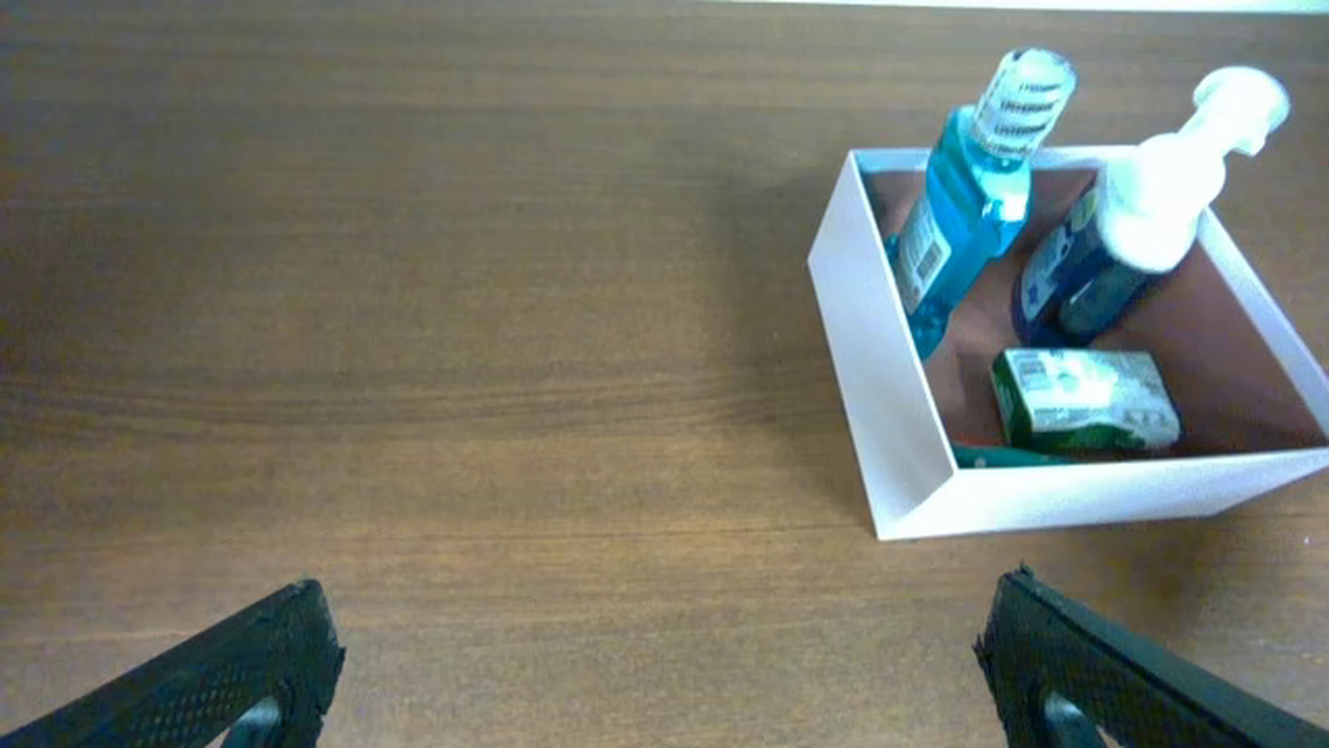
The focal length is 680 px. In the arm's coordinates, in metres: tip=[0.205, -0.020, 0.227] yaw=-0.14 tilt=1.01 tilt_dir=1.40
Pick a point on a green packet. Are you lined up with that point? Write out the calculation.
Green packet: pixel (1082, 397)
Going straight down, the gripper lands at: (629, 732)
Offset right in the image: about 0.243 m
Offset up in the image: about 0.165 m
Image right, in the arm's axes = (cos(yaw), sin(yaw)) = (cos(-0.14), sin(-0.14)) = (0.990, -0.140)
Image up, in the arm's axes = (-sin(yaw), cos(yaw)) = (0.140, 0.990)
Move = offset right * image right + offset up * image up = 0.243 * (0.990, -0.140) + 0.165 * (0.140, 0.990) = (0.264, 0.129) m
Goal = tip + move = (0.205, -0.020) + (0.264, 0.129) = (0.469, 0.109) m
Length of the move = sqrt(0.264^2 + 0.129^2) = 0.294 m
Lined up (within 0.02 m)? 0.294 >= 0.02, so no
